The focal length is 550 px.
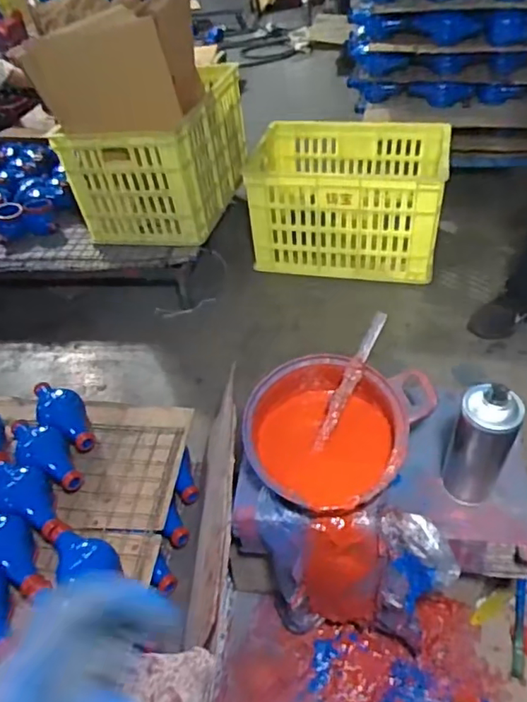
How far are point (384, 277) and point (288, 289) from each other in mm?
271

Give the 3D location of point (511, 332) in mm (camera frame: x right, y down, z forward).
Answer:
(599, -43, 1315)

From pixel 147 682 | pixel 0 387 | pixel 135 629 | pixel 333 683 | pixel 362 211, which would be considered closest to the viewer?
pixel 135 629

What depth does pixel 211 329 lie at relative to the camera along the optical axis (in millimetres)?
1423

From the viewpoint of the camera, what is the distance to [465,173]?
190.7 centimetres

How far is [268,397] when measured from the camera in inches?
28.60

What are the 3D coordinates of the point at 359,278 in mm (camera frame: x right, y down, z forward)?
(273, -205, 1540)

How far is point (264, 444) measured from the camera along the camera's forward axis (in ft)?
2.33

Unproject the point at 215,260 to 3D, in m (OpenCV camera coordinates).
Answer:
(-0.148, -0.278, 1.672)

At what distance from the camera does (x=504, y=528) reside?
685mm

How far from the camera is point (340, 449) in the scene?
73.2 cm

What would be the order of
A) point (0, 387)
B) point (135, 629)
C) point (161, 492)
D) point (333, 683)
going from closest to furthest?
1. point (135, 629)
2. point (333, 683)
3. point (161, 492)
4. point (0, 387)

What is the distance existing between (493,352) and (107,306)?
988mm

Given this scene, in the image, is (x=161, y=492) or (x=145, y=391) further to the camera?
(x=145, y=391)

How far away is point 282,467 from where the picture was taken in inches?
27.75

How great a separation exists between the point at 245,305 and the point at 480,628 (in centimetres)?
94.2

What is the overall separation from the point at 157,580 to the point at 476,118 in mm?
1684

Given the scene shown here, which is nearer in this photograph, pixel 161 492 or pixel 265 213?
pixel 161 492

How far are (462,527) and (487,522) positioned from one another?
0.04 m

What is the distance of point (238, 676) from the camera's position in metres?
0.80

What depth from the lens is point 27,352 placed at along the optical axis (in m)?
1.38

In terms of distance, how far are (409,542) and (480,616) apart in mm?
303

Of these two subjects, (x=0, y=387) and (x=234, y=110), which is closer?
(x=0, y=387)
